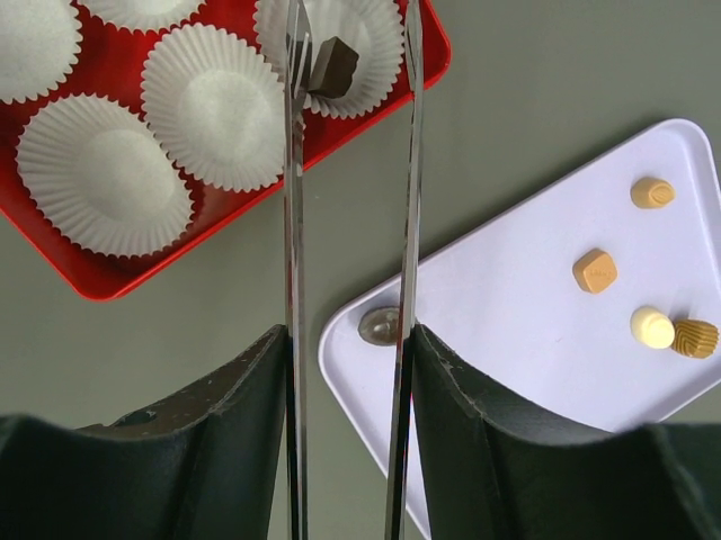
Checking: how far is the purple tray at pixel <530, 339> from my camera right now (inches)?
Approx. 12.5 inches.

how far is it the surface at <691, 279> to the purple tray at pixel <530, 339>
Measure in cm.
Approx. 14.5 centimeters.

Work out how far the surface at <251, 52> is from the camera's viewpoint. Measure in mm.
Approx. 211 millimeters.

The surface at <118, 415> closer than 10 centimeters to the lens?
No.

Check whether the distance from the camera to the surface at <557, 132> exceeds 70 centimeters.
No.

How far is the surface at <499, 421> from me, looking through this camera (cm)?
Approx. 7.3 centimeters.

